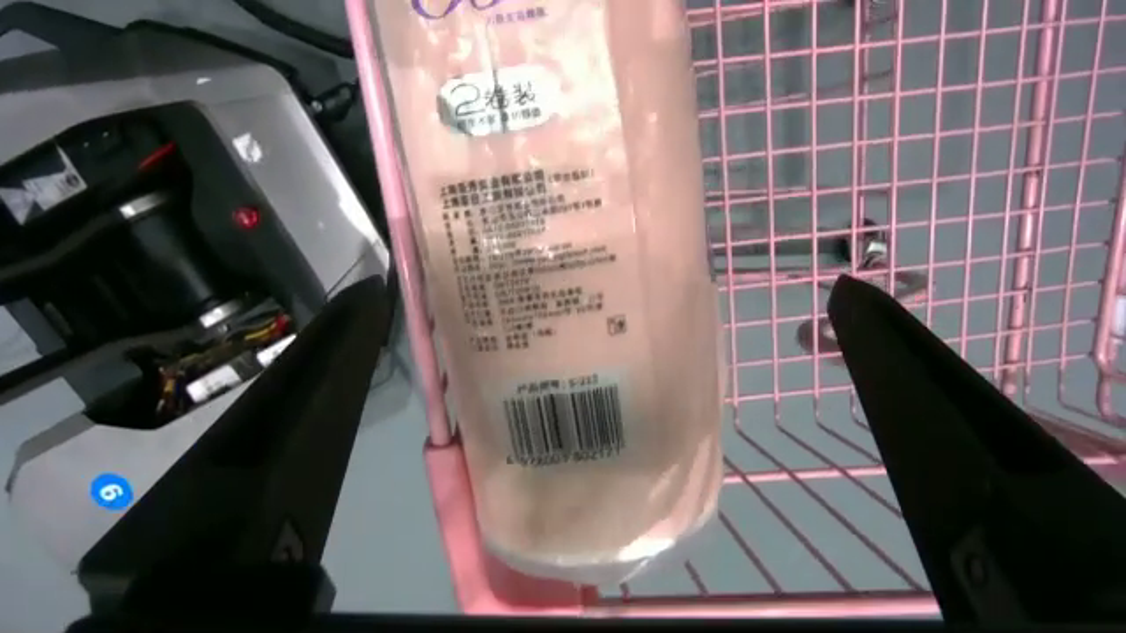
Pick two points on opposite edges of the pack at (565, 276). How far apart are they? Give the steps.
True size: about 7.6 cm
Endpoints: (430, 303), (707, 250)
Size in pixels = sqrt((707 - 430)^2 + (303 - 250)^2) = 282 px
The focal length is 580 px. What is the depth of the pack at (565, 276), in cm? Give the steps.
Depth = focal length * true size / size in pixels = 580 * 7.6 / 282 = 15.6 cm
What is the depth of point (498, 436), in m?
0.155
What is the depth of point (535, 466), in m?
0.156
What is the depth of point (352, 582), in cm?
98.4
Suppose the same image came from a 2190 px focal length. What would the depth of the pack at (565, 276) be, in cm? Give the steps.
Depth = focal length * true size / size in pixels = 2190 * 7.6 / 282 = 59.0 cm
